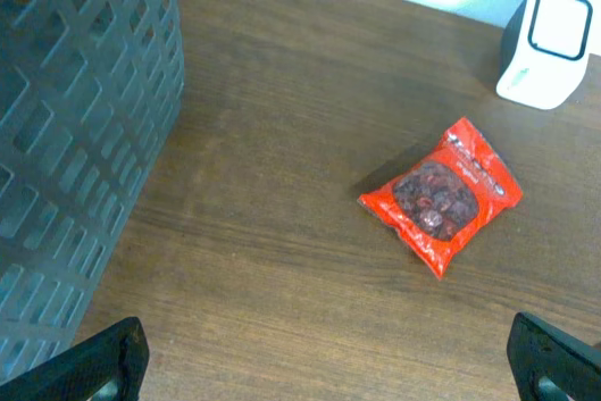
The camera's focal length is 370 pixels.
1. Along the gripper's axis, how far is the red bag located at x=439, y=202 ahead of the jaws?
Along where the gripper points, the separation between its tips and the red bag located at x=439, y=202 is 27.3 centimeters.
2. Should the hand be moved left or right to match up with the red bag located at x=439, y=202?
Horizontally, the red bag located at x=439, y=202 is offset from the gripper to the right.
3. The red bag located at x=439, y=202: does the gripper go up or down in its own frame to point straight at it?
In the end effector's frame, pointing straight at the red bag located at x=439, y=202 requires the gripper to move down.
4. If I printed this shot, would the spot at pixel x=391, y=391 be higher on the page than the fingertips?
No.
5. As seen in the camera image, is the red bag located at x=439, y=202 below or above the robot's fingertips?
In the camera image, the red bag located at x=439, y=202 is above the robot's fingertips.
